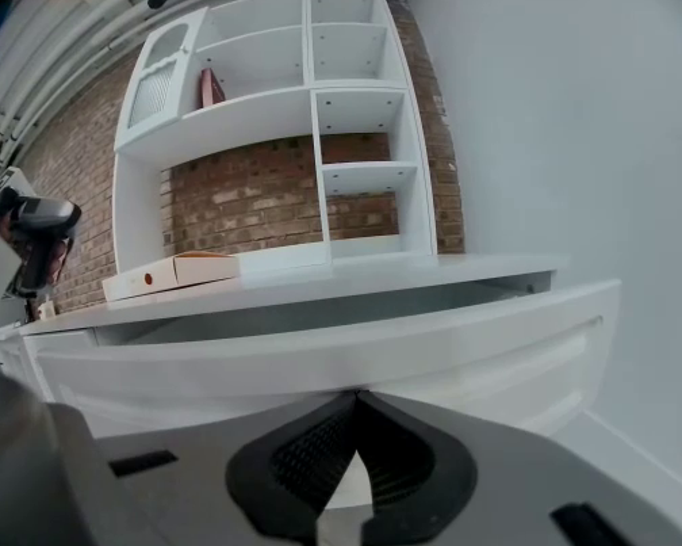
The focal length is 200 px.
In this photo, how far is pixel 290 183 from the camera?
801 millimetres

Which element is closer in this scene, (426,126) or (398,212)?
(398,212)

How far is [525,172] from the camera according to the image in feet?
1.50

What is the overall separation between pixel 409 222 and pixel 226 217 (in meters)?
0.72

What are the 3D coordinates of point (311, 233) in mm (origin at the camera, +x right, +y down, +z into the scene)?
(-117, -158, 821)

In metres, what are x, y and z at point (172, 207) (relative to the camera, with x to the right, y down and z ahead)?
(-0.765, -0.310, 0.788)

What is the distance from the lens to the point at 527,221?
48.4cm

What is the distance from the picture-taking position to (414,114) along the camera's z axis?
0.49 meters

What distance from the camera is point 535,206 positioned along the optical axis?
1.459ft

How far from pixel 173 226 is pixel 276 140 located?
1.933 feet

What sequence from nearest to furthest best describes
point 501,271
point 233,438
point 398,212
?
point 233,438, point 501,271, point 398,212

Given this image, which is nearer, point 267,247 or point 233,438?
point 233,438

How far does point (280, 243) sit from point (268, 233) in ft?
0.21

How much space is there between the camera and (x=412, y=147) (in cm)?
51.9

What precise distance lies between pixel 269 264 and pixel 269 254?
0.04 meters

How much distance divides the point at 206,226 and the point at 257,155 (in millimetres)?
369

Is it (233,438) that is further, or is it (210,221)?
(210,221)

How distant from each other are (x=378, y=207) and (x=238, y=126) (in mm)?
594

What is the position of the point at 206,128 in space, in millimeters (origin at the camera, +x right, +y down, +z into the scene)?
(-448, -488, 553)

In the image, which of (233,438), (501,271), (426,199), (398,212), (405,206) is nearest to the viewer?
(233,438)

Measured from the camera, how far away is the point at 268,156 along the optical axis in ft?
2.58

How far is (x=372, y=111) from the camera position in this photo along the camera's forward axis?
1.925ft

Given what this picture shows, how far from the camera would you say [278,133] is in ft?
2.26
